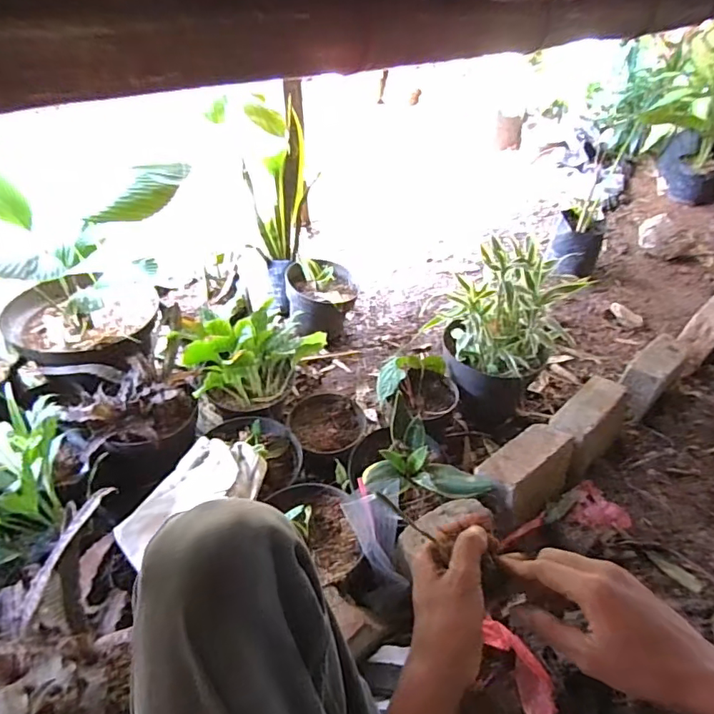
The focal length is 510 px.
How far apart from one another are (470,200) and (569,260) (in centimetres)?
65.3

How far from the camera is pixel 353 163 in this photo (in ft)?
7.788

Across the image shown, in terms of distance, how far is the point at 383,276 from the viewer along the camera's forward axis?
159.7cm

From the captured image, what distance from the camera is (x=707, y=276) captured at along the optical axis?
1625 mm

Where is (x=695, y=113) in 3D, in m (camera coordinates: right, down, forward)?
(1.260, -0.903, 1.849)

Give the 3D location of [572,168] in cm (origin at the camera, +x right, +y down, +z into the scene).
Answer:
(89.3, -77.5, 207.1)

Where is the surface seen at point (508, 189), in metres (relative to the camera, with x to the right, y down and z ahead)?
(0.652, -0.715, 2.161)

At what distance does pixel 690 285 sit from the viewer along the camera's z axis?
1.528m

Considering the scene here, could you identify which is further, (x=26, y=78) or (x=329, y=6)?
(x=329, y=6)

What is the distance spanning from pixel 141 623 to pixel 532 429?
0.752 metres

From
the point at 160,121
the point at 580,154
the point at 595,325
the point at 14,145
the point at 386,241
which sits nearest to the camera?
the point at 14,145

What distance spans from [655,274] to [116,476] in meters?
1.614

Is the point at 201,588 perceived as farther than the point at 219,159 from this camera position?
No

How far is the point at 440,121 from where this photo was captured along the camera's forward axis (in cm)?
262.4

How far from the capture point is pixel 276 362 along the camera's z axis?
3.364 ft

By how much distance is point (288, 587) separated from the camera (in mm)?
351

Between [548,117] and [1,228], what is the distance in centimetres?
217.4

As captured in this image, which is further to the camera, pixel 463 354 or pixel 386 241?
pixel 386 241

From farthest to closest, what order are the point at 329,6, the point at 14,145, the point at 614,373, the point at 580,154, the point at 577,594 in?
the point at 580,154
the point at 614,373
the point at 14,145
the point at 329,6
the point at 577,594

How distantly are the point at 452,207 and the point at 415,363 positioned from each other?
3.556ft

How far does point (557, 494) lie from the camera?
36.10 inches

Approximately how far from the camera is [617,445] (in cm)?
102.9

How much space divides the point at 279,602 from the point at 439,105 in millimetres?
2783
